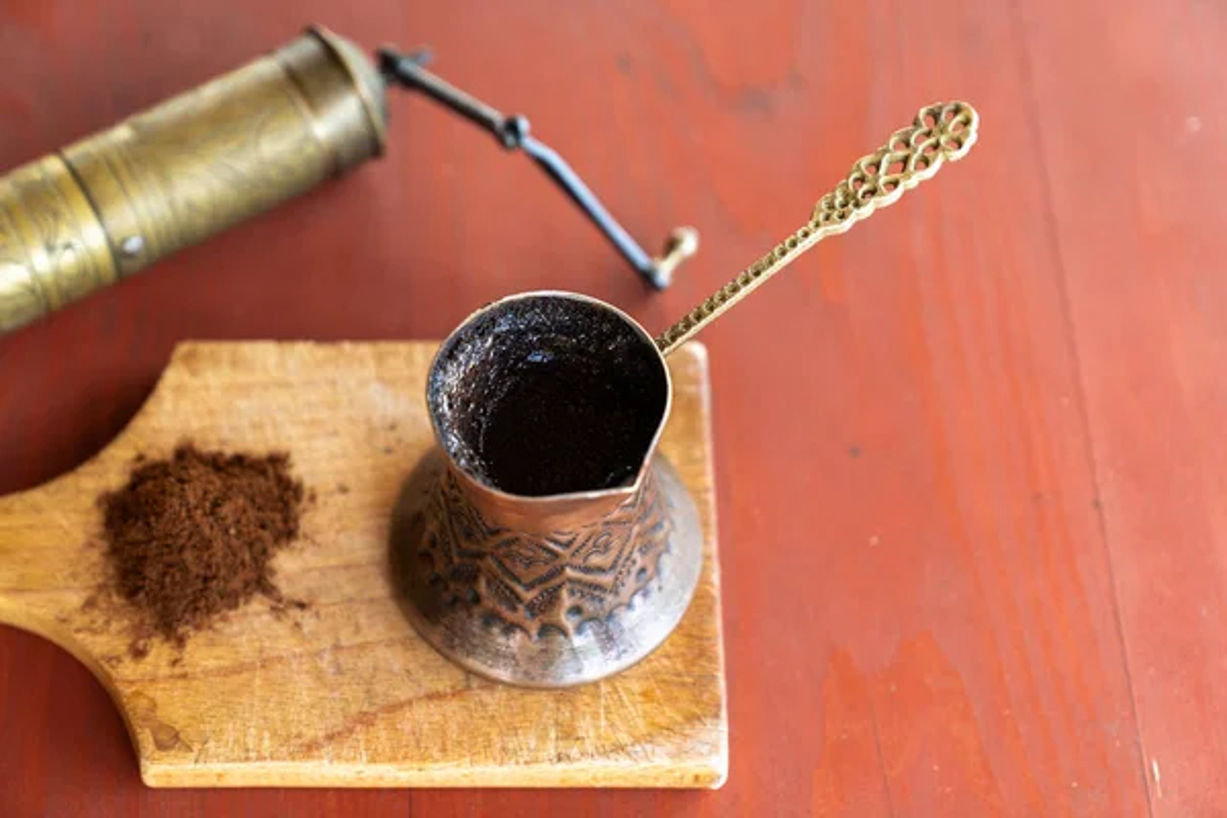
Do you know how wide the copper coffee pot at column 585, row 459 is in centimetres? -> Around 9.1 centimeters.
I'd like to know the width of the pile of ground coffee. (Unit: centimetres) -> Around 6.0 centimeters.
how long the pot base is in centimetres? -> Around 8.2 centimeters.
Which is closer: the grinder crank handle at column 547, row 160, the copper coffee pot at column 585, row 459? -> The copper coffee pot.
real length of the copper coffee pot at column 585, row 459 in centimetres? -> Around 20.3 centimeters.
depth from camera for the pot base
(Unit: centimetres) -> Around 55.4 centimeters.
